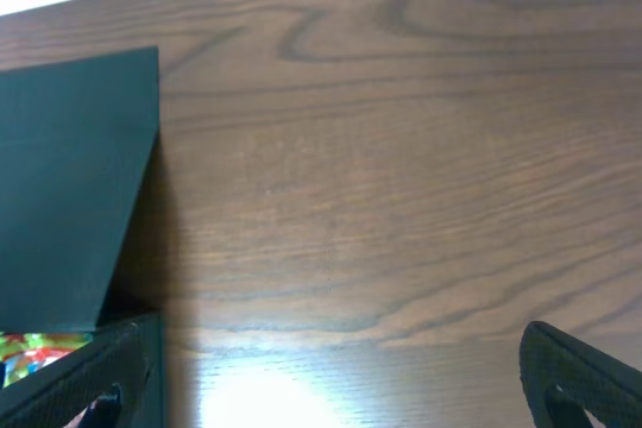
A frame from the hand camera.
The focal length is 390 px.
Looking down the gripper's axis, the fingertips are behind the lid near x=46, y=186 by 24.0 cm.
With the gripper as reference, the lid near x=46, y=186 sits to the left.
